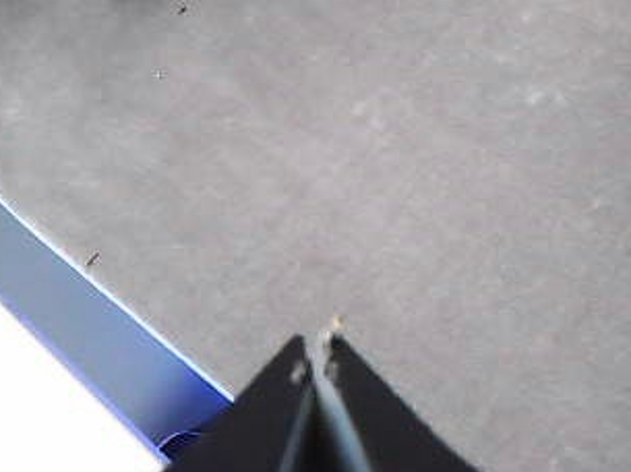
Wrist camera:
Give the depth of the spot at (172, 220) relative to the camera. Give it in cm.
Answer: ~50.5 cm
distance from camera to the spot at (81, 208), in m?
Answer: ~0.522 m
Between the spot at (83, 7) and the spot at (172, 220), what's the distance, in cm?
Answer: ~16.1 cm
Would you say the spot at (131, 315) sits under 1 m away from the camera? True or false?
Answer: true
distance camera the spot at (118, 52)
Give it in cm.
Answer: ~55.1 cm
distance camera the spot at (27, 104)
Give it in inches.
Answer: ~21.8 in
